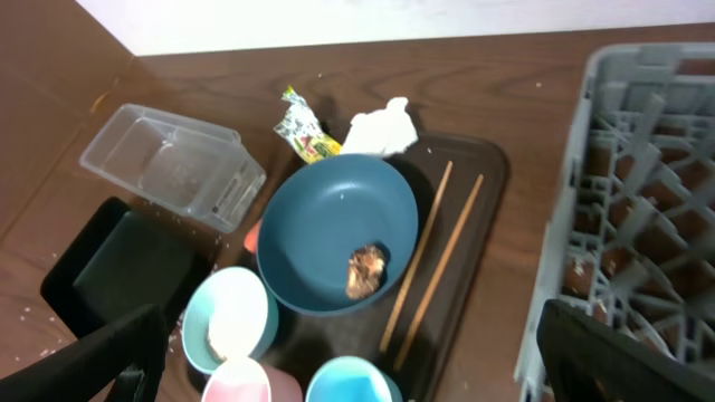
Side of the white tissue at (383,133) with respect to the end effector: left or right?
A) left
B) right
B
Would a 0.22 m advance of the TCP along its approach vector fall short of the white tissue at (383,133)?
A) Yes
B) No
A
